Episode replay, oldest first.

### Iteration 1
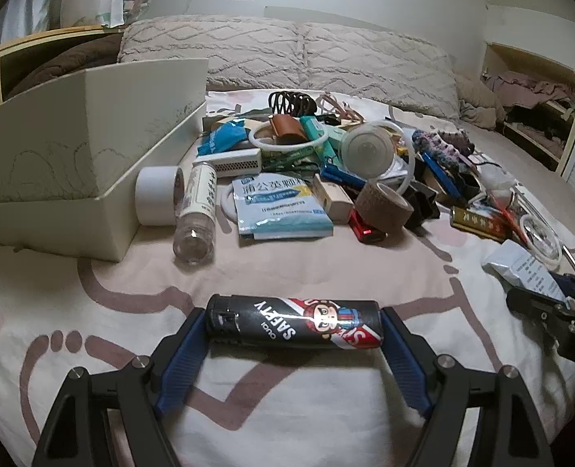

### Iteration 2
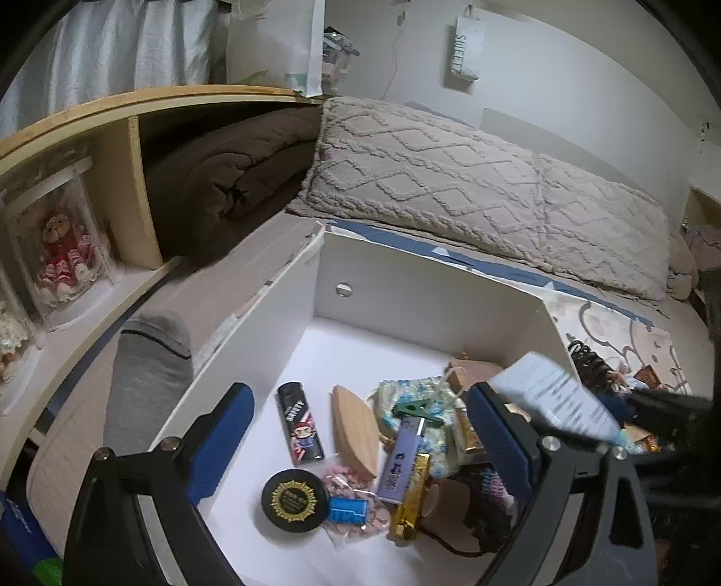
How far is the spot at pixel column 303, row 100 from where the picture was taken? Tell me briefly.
About 58.1 centimeters from the camera.
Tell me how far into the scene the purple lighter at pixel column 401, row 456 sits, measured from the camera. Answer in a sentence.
It's about 19.9 centimeters away.
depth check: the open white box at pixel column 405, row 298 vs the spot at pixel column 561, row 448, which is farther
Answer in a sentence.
The farther one is the open white box at pixel column 405, row 298.
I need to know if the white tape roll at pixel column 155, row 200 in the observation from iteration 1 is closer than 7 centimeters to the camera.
No
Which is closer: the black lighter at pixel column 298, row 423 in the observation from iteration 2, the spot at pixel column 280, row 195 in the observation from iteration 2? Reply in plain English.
The black lighter at pixel column 298, row 423 in the observation from iteration 2, it seems.
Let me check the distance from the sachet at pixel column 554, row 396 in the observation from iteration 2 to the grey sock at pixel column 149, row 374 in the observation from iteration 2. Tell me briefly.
Around 26.6 centimeters, point to point.
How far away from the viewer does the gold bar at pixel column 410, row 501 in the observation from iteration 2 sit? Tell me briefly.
17.4 centimeters, roughly.
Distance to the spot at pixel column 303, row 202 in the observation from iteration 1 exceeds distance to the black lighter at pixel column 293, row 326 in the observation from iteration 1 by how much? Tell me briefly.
By about 8.7 centimeters.
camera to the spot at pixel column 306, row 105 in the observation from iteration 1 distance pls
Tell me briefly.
Around 33.4 centimeters.
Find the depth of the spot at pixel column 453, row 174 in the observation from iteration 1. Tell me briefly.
23.5 centimeters.
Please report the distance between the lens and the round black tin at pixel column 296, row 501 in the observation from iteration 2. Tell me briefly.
Depth: 15.0 centimeters.
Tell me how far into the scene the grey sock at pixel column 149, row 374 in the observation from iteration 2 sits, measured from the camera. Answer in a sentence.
It's 15.8 centimeters away.
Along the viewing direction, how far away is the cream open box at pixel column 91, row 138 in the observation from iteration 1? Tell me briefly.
Roughly 8.9 centimeters.
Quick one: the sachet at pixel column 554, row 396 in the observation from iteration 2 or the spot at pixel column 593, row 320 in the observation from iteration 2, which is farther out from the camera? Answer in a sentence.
The spot at pixel column 593, row 320 in the observation from iteration 2 sits farther back.
